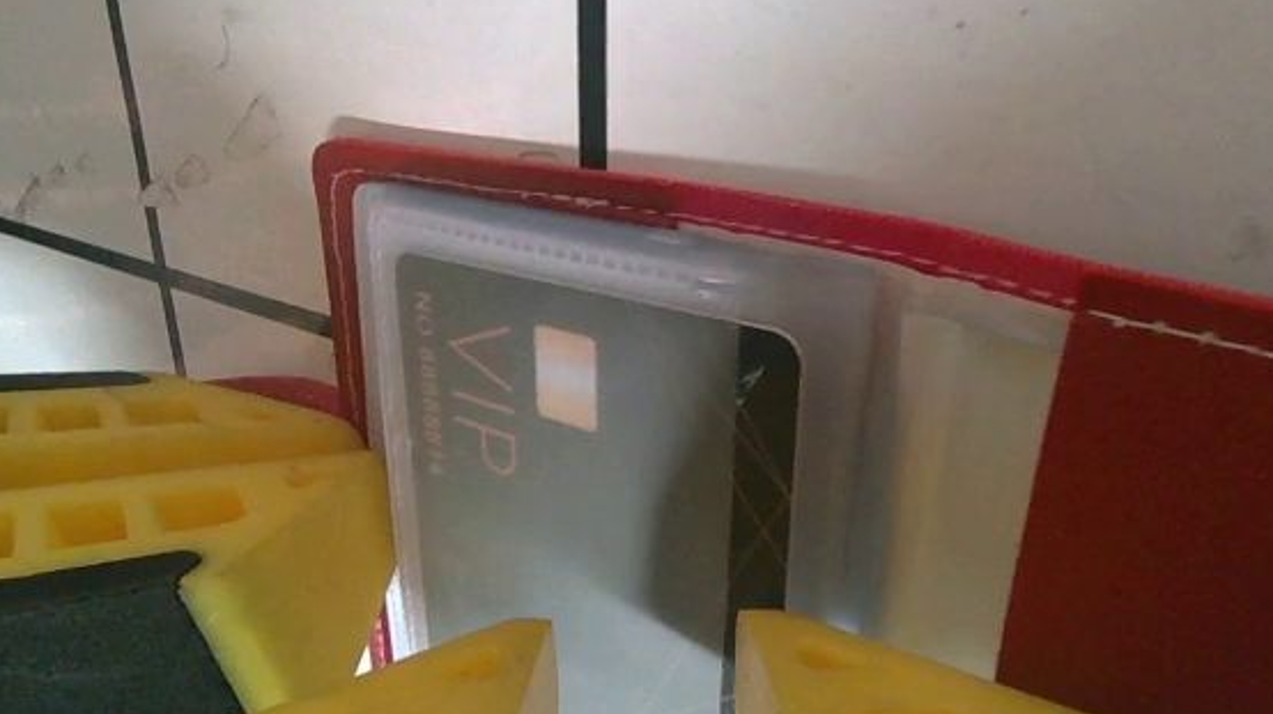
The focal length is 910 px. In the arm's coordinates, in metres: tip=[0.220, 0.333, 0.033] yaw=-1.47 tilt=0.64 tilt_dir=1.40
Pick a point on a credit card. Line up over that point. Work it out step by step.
Credit card: at (577, 458)
Going straight down, the gripper lands at: (686, 624)
Gap right in the image ≈ -0.013 m
Gap up in the image ≈ 0.017 m
Image right, in the arm's axes = (cos(yaw), sin(yaw)) = (cos(-1.47), sin(-1.47)) = (0.101, -0.995)
Image up, in the arm's axes = (-sin(yaw), cos(yaw)) = (0.995, 0.101)
Move = gap right × image right + gap up × image up = -0.013 × (0.101, -0.995) + 0.017 × (0.995, 0.101) = (0.016, 0.015) m
Goal = tip + move = (0.220, 0.333) + (0.016, 0.015) = (0.236, 0.348) m
Length of the move = √(0.016² + 0.015²) = 0.022 m
Lined up already (within 0.02 m)? 0.022 ≥ 0.02, so no
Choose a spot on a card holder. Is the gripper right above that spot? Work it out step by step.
Card holder: at (1198, 503)
Going straight down, the gripper lands at: (686, 624)
Gap right in the image ≈ 0.045 m
Gap up in the image ≈ 0.025 m
Image right, in the arm's axes = (cos(yaw), sin(yaw)) = (cos(-1.47), sin(-1.47)) = (0.101, -0.995)
Image up, in the arm's axes = (-sin(yaw), cos(yaw)) = (0.995, 0.101)
Move = gap right × image right + gap up × image up = 0.045 × (0.101, -0.995) + 0.025 × (0.995, 0.101) = (0.029, -0.042) m
Goal = tip + move = (0.220, 0.333) + (0.029, -0.042) = (0.249, 0.291) m
Length of the move = √(0.029² + (-0.042)²) = 0.051 m
Lined up (within 0.02 m)? 0.051 ≥ 0.02, so no
